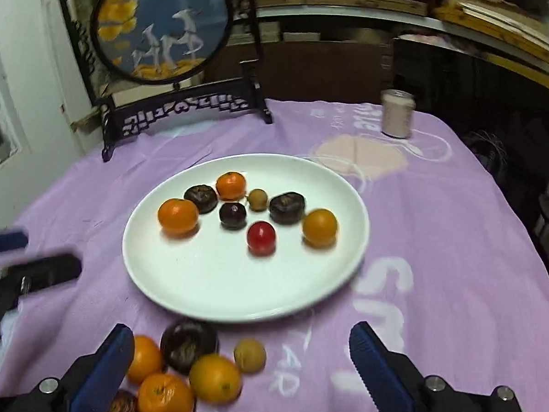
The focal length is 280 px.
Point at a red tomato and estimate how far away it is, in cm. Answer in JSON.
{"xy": [260, 236], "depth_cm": 26.6}
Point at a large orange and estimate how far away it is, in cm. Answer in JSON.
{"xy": [178, 216], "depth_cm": 28.9}
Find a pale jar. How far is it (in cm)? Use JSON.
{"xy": [398, 113], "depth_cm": 42.9}
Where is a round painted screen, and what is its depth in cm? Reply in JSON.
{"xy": [161, 22], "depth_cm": 42.8}
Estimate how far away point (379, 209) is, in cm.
31.3
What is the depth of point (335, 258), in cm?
25.6
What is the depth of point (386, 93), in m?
0.437
